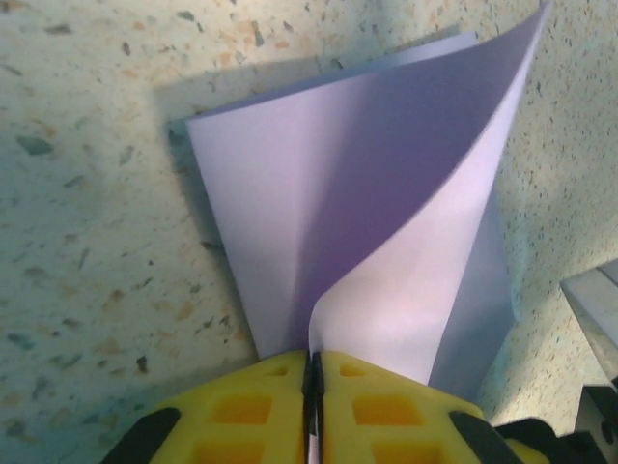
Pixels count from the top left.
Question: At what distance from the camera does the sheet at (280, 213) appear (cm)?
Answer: 7.9 cm

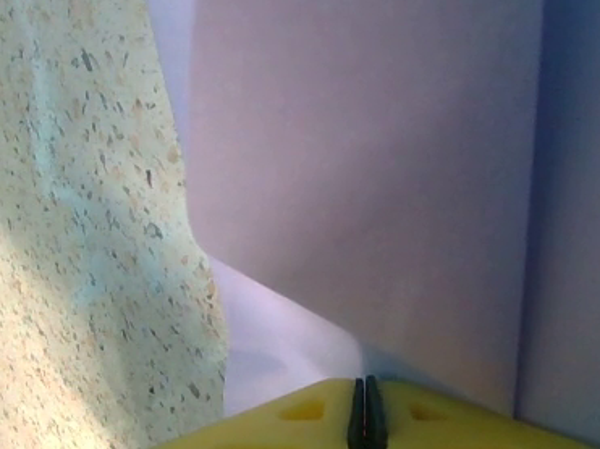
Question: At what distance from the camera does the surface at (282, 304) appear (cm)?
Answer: 10.6 cm

